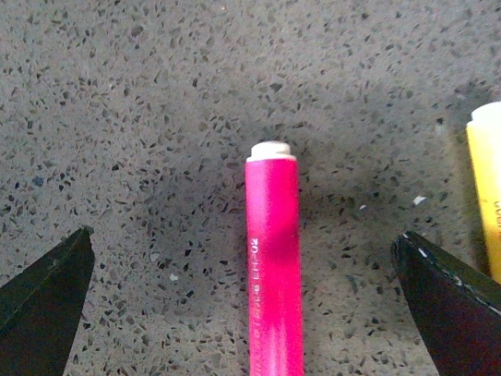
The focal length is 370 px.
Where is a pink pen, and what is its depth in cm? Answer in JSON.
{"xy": [276, 347], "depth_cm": 10.0}
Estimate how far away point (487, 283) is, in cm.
7.5
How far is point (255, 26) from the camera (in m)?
0.12
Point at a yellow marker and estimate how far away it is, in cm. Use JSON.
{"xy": [483, 130], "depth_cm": 10.5}
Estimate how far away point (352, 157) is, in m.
0.11
